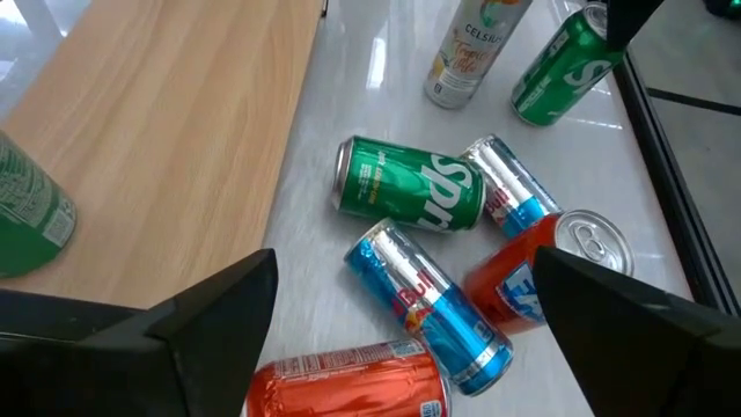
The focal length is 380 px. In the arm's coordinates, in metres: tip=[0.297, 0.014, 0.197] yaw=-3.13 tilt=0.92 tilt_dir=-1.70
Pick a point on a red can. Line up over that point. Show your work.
Red can: at (379, 380)
Spot straight below the gripper: (340, 359)
Offset right in the picture ≈ 0.023 m
Offset up in the picture ≈ -0.012 m
Picture right, in the arm's axes = (cos(yaw), sin(yaw)) = (cos(-3.13), sin(-3.13)) = (-1.000, -0.012)
Picture up, in the arm's axes = (-sin(yaw), cos(yaw)) = (0.012, -1.000)
Move = offset right × picture right + offset up × picture up = 0.023 × (-1.000, -0.012) + (-0.012) × (0.012, -1.000) = (-0.023, 0.012) m
Goal = tip + move = (0.297, 0.014) + (-0.023, 0.012) = (0.274, 0.026) m
Length of the move = √((-0.023)² + 0.012²) = 0.026 m
Lined up already (within 0.02 m)? 0.026 ≥ 0.02, so no
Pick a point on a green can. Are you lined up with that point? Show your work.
Green can: at (412, 185)
Spot straight below the gripper: (340, 359)
Offset right in the picture ≈ 0.048 m
Offset up in the picture ≈ 0.125 m
Picture right, in the arm's axes = (cos(yaw), sin(yaw)) = (cos(-3.13), sin(-3.13)) = (-1.000, -0.012)
Picture up, in the arm's axes = (-sin(yaw), cos(yaw)) = (0.012, -1.000)
Move = offset right × picture right + offset up × picture up = 0.048 × (-1.000, -0.012) + 0.125 × (0.012, -1.000) = (-0.046, -0.126) m
Goal = tip + move = (0.297, 0.014) + (-0.046, -0.126) = (0.251, -0.112) m
Length of the move = √((-0.046)² + (-0.126)²) = 0.134 m
Lined up (within 0.02 m)? 0.134 ≥ 0.02, so no
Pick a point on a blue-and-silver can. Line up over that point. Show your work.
Blue-and-silver can: at (402, 277)
Spot straight below the gripper: (340, 359)
Offset right in the picture ≈ 0.042 m
Offset up in the picture ≈ 0.057 m
Picture right, in the arm's axes = (cos(yaw), sin(yaw)) = (cos(-3.13), sin(-3.13)) = (-1.000, -0.012)
Picture up, in the arm's axes = (-sin(yaw), cos(yaw)) = (0.012, -1.000)
Move = offset right × picture right + offset up × picture up = 0.042 × (-1.000, -0.012) + 0.057 × (0.012, -1.000) = (-0.041, -0.058) m
Goal = tip + move = (0.297, 0.014) + (-0.041, -0.058) = (0.256, -0.044) m
Length of the move = √((-0.041)² + (-0.058)²) = 0.071 m
Lined up already (within 0.02 m)? 0.071 ≥ 0.02, so no
